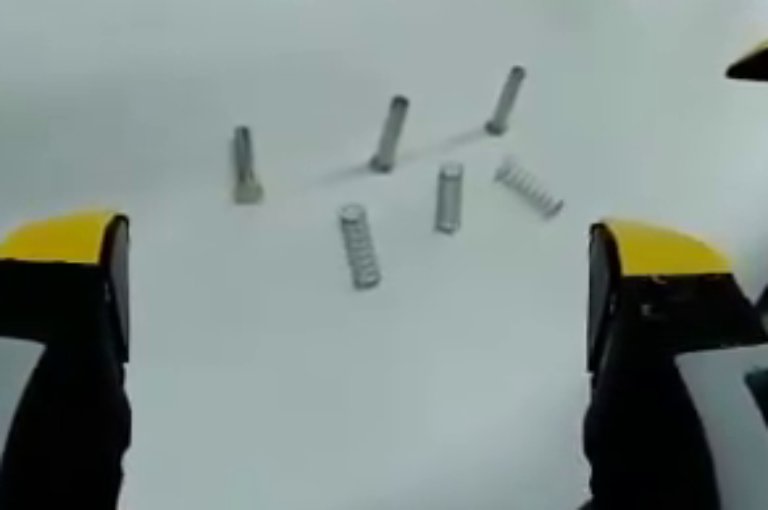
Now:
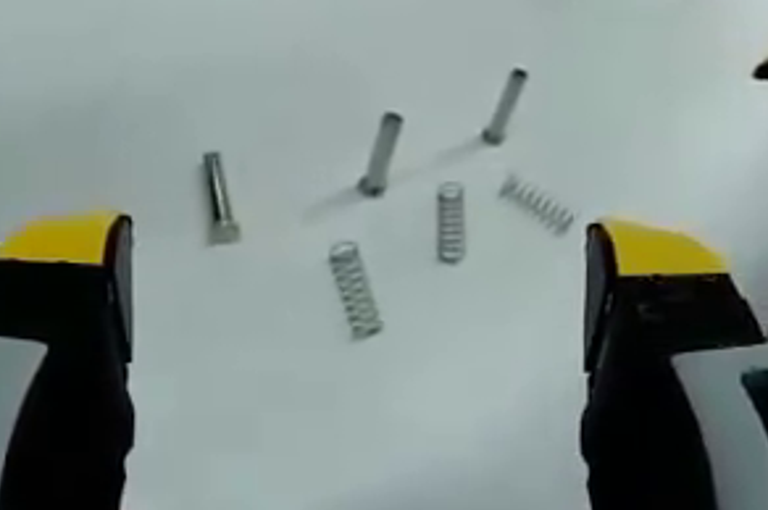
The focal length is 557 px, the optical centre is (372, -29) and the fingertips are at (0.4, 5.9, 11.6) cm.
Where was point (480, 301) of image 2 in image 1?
[473, 269]
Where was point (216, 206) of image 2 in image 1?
[243, 171]
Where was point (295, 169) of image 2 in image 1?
[313, 143]
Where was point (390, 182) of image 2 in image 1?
[398, 161]
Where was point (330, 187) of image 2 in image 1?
[343, 161]
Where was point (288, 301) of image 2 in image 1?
[300, 253]
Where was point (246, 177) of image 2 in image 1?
[270, 149]
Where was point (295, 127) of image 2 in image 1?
[316, 109]
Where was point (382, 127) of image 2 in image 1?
[391, 109]
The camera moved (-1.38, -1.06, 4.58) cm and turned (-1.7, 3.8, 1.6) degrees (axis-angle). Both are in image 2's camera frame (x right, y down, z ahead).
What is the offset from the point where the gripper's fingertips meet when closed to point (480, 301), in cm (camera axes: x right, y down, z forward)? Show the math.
Match in image 1: (473, 269)
Lens distortion: too large to triangulate
Depth by eye: about 25.5 cm
Right of the camera: about 5.7 cm
Down from the camera: about 17.5 cm
Offset = (right, down, depth) - fingertips = (5.7, 17.5, 25.5) - (0.4, 5.9, 11.6) = (5.3, 11.6, 13.9) cm
Between the fingers? no
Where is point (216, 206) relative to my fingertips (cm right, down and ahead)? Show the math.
Match in image 1: (243, 171)
Lens distortion: too large to triangulate
Depth by eye: about 28.0 cm
Right of the camera: about -8.6 cm
Down from the camera: about 13.0 cm
Offset = (right, down, depth) - fingertips = (-8.6, 13.0, 28.0) - (0.4, 5.9, 11.6) = (-9.0, 7.1, 16.4) cm
Between the fingers? no
